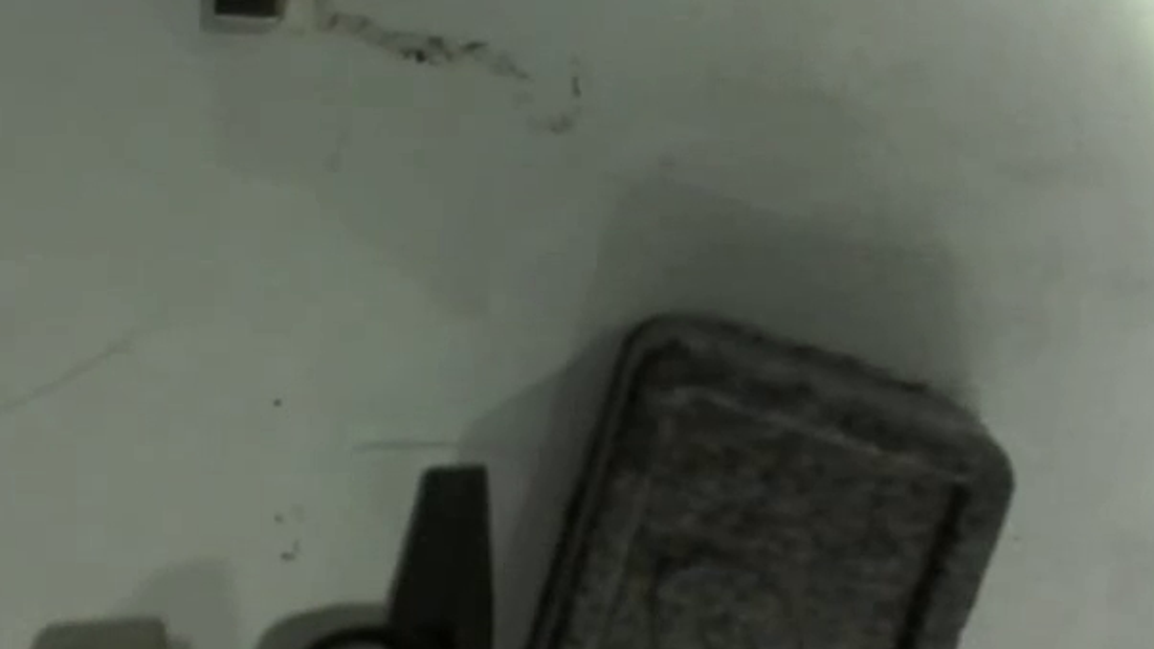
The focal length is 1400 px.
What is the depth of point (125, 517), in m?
0.22
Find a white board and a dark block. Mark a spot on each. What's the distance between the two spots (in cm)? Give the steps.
White board: pixel (18, 213), depth ≈ 21.3 cm
Dark block: pixel (766, 559), depth ≈ 19.3 cm
Offset in the image plane ≈ 12.2 cm
Depth offset = 21.3 − 19.3 = 2.0 cm
Total distance = √(offset in the image plane² + depth offset²) = √(12.2² + 2.0²) = 12.4 cm
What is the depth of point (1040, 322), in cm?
20.1
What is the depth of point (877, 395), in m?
0.19
